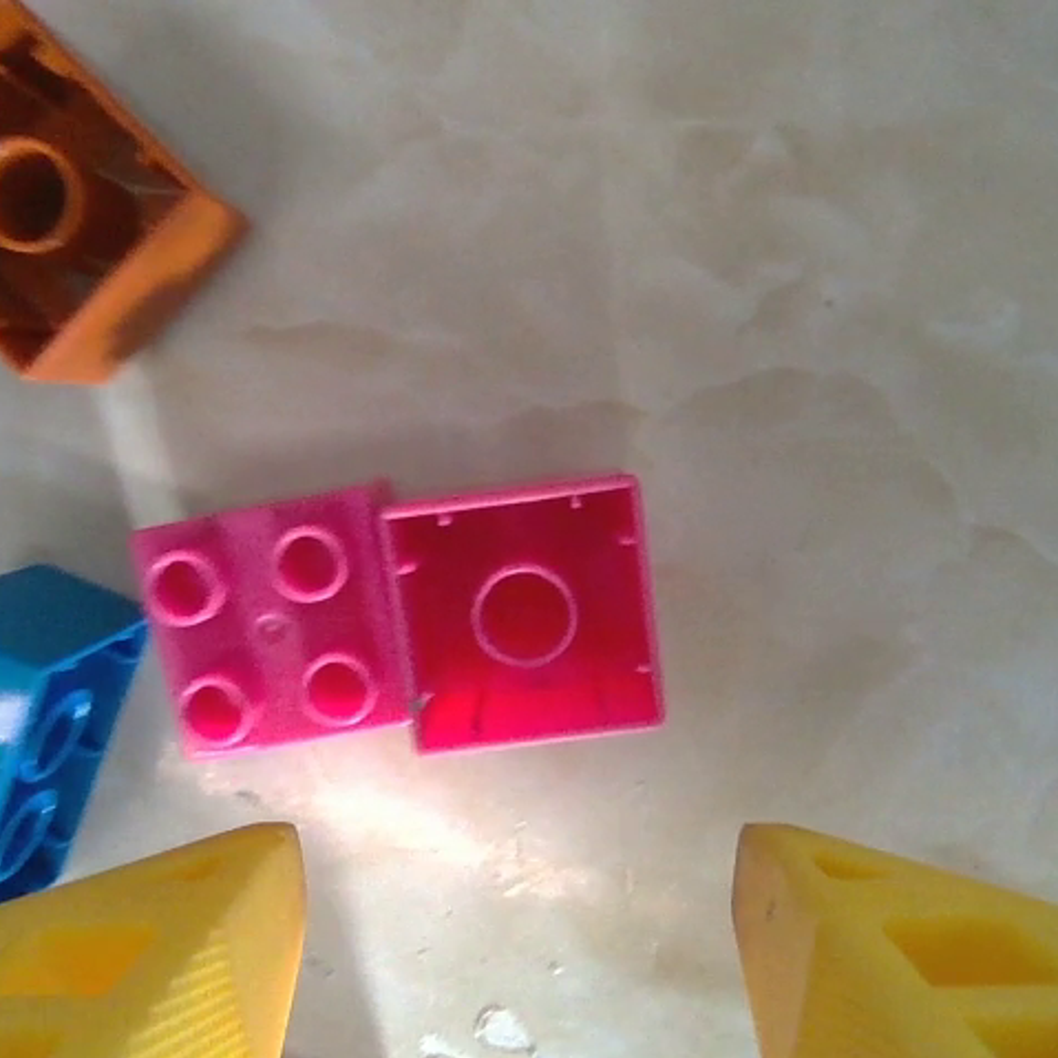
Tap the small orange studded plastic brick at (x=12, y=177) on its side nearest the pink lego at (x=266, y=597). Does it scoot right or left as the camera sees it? Left.
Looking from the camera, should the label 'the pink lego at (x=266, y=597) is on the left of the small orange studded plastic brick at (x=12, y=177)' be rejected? Yes.
